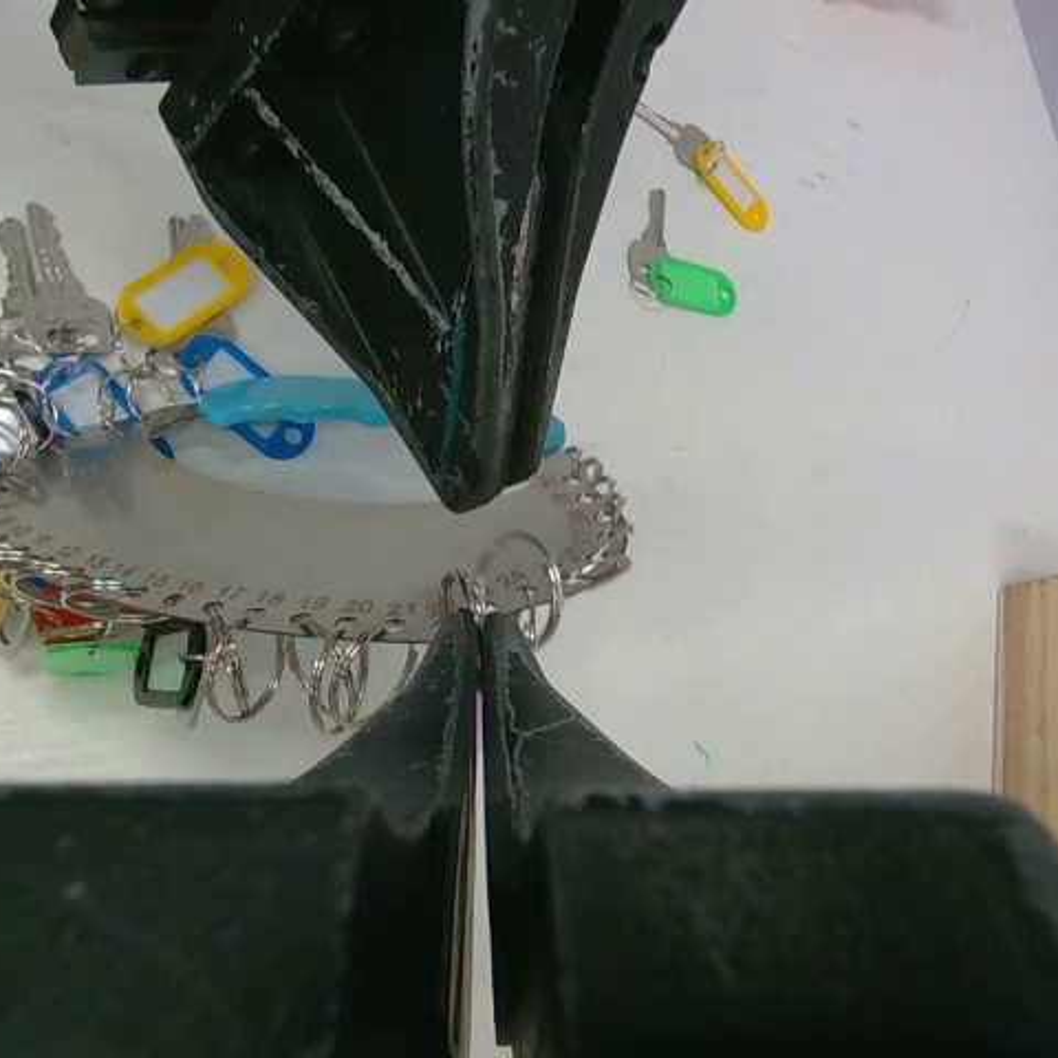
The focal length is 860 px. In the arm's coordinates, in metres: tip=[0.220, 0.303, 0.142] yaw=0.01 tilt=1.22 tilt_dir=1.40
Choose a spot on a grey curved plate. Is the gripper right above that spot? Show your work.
Grey curved plate: pixel (230, 545)
Where the gripper would land: (292, 698)
Offset right in the image ~ -0.033 m
Offset up in the image ~ 0.028 m
Image right, in the arm's axes = (cos(yaw), sin(yaw)) = (cos(0.01), sin(0.01)) = (1.000, 0.010)
Image up, in the arm's axes = (-sin(yaw), cos(yaw)) = (-0.010, 1.000)
Move = offset right * image right + offset up * image up = -0.033 * (1.000, 0.010) + 0.028 * (-0.010, 1.000) = (-0.033, 0.028) m
New position = tip + move = (0.220, 0.303) + (-0.033, 0.028) = (0.187, 0.331) m
Length of the move = sqrt((-0.033)**2 + 0.028**2) = 0.043 m
Lined up (within 0.02 m)? 0.043 >= 0.02, so no
